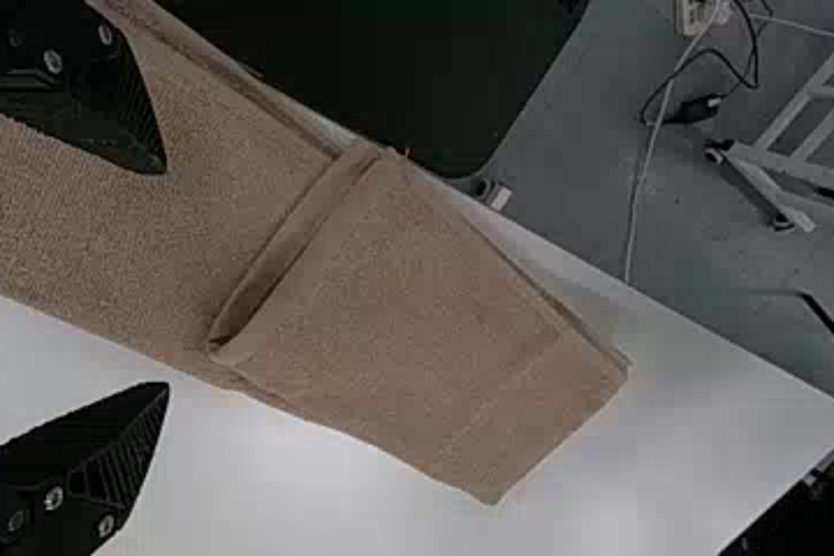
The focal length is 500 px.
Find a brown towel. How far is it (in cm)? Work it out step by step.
Location: (279, 260)
Opposite edges: (226, 386), (329, 143)
Span in the image = √((329 - 226)² + (386 - 143)²) = 264 px
Physical span ≈ 16.1 cm
Distance from the camera = focal length · physical span / span in the image = 500 · 16.1 / 264 = 30.5 cm
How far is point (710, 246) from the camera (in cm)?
155.1
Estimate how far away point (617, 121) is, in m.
1.26
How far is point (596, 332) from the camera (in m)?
0.41
